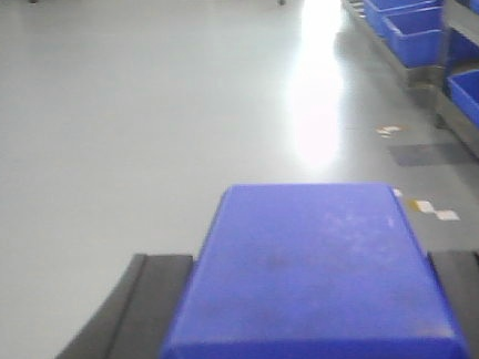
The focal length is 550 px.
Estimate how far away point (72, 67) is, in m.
2.867
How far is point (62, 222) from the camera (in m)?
1.764
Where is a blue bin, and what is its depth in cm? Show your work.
Location: (314, 318)
Opposite edges: (180, 304), (447, 304)
Span in the image = 447 − 180 = 267 px
Actual span ≈ 4.2 cm
Depth = focal length × actual span / span in the image = 550 × 4.2 / 267 = 8.7 cm
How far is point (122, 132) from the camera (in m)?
2.280
